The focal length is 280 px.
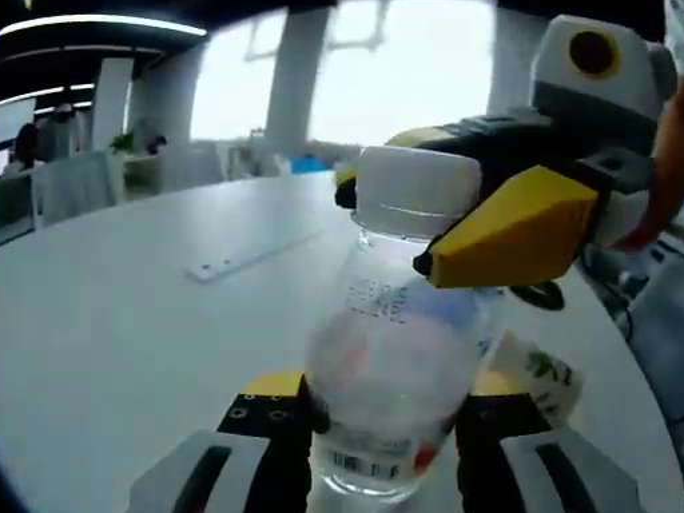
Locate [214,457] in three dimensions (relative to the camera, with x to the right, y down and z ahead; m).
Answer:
(-0.035, 0.051, 0.054)

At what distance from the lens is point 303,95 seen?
2.702 m

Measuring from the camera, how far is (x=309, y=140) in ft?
9.270

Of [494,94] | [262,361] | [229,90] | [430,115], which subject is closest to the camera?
[262,361]

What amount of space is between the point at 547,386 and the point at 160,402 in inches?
11.21

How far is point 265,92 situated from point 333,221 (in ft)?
10.083

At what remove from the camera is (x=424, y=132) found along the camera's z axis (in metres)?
0.096

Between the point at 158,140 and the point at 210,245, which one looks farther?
the point at 158,140

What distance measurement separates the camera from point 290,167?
189.9 cm

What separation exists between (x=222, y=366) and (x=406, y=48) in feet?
9.383

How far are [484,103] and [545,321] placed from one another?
7.707 feet

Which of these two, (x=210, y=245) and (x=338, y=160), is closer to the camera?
(x=210, y=245)

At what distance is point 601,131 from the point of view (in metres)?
0.077

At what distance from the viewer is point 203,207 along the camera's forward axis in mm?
656

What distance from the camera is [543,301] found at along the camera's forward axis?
13.76 inches

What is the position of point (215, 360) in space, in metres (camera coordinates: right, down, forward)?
(-0.112, 0.090, 0.219)

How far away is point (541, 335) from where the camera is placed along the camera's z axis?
280 mm
